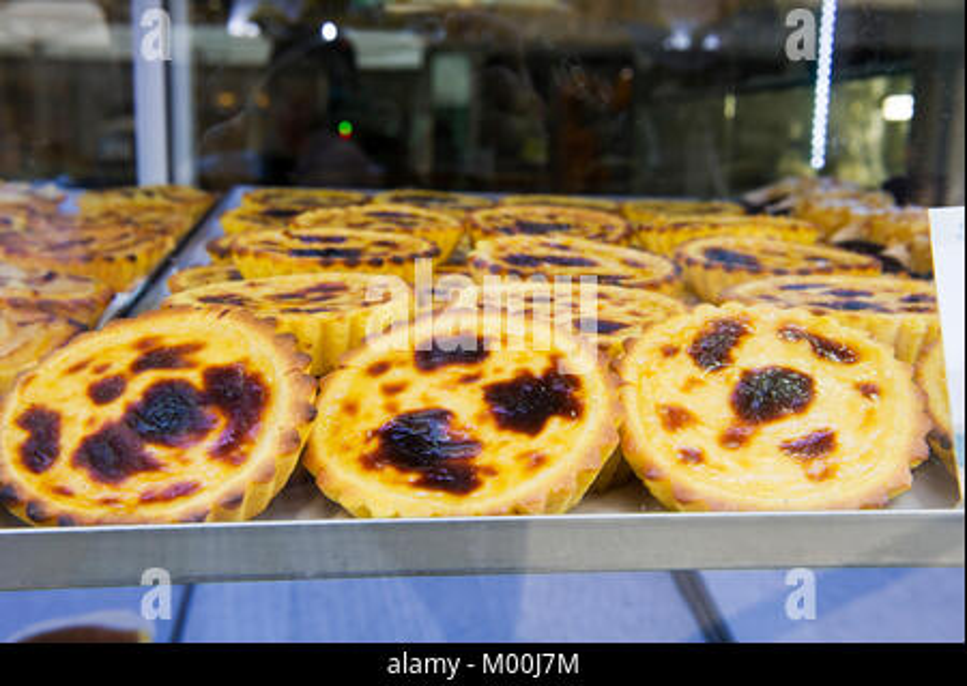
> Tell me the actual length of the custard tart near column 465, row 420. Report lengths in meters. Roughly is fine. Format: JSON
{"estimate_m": 0.08}
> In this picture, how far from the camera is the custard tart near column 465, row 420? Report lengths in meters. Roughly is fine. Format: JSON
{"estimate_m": 0.33}
